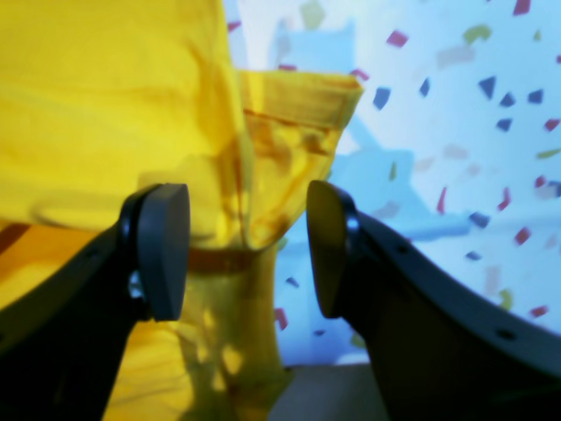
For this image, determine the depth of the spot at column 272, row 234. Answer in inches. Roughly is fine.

6 inches

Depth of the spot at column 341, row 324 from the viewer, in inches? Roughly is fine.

7 inches

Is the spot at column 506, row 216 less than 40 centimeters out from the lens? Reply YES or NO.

YES

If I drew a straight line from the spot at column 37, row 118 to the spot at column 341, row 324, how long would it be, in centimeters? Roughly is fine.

17 centimeters

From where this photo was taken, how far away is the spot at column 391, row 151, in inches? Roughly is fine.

6 inches

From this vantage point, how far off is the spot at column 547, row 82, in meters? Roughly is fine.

0.17 meters

